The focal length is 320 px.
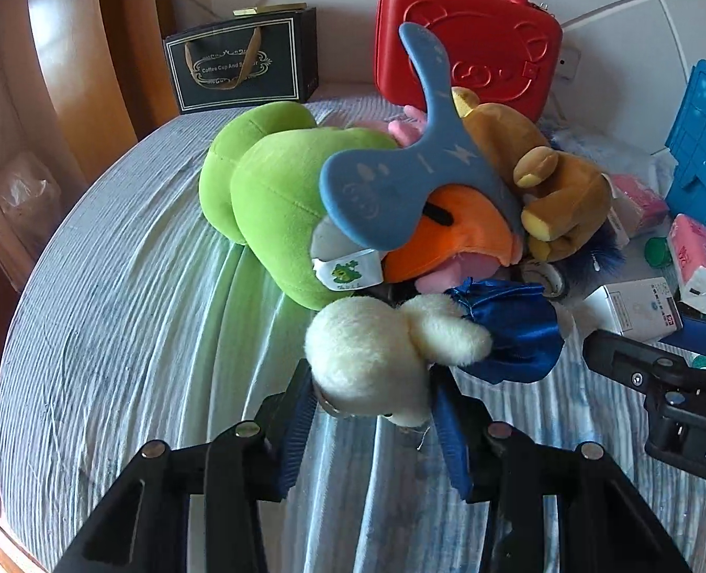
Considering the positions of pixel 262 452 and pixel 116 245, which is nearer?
pixel 262 452

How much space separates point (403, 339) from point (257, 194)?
0.425 feet

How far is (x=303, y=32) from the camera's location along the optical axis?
1.306 feet

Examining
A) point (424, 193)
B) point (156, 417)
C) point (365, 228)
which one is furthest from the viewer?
point (156, 417)

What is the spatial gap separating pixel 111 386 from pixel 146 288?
10.1 cm

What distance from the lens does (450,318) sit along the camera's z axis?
3.81 inches

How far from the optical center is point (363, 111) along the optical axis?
467 mm

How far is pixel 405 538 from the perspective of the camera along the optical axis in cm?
15.1

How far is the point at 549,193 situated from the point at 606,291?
0.132 m

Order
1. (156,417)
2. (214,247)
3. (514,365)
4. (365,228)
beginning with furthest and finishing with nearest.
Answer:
(214,247), (156,417), (365,228), (514,365)

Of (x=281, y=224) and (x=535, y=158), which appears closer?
(x=281, y=224)

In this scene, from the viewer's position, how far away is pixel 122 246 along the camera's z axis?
30.0 centimetres

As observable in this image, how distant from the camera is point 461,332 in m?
0.090

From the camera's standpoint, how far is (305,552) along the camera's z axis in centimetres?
14.3

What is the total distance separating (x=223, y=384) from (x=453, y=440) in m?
0.182

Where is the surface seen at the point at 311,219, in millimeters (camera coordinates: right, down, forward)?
(-22, -35, 166)

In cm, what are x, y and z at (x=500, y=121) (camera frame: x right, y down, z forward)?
(12.6, -14.4, 23.1)

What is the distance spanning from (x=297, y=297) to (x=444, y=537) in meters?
0.185

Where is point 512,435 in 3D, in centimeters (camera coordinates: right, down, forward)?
(4.0, 3.8, 6.9)

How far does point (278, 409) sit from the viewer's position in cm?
8.5

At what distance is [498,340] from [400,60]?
44.9 cm

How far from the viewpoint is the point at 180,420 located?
0.635 feet

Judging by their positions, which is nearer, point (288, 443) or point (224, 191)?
point (288, 443)
